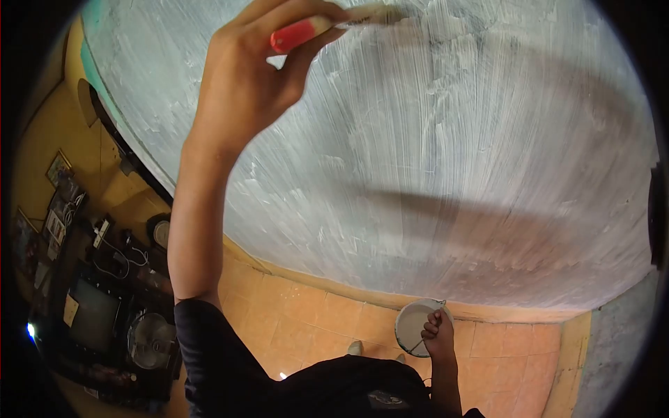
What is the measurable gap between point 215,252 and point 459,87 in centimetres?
38.5

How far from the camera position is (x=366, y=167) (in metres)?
0.412

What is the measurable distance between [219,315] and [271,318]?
149.7 centimetres

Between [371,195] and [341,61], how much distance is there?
0.302 meters

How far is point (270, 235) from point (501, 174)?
34.35 inches

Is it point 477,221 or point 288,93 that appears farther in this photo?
point 477,221

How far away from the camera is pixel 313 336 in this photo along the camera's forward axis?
1403 millimetres

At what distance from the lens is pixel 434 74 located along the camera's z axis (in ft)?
0.716

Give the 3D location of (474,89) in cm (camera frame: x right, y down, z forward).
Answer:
(18.5, -17.1, 21.0)

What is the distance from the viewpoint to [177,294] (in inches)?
8.53

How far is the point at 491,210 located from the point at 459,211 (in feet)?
0.252

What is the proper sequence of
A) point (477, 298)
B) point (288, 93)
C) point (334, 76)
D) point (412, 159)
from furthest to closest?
point (477, 298) → point (412, 159) → point (334, 76) → point (288, 93)

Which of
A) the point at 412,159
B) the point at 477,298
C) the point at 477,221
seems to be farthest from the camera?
the point at 477,298

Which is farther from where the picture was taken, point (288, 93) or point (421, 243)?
point (421, 243)

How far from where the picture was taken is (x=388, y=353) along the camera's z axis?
1.181m

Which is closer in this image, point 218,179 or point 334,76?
point 218,179

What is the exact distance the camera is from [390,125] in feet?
1.034

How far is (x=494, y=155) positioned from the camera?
28.0cm

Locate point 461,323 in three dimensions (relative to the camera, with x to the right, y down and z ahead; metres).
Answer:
(0.958, 0.843, 1.321)

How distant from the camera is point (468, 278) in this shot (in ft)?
2.236

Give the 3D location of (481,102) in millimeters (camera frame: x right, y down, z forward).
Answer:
(201, -160, 220)

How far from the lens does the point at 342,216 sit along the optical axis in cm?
59.6

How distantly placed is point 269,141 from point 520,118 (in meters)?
0.476
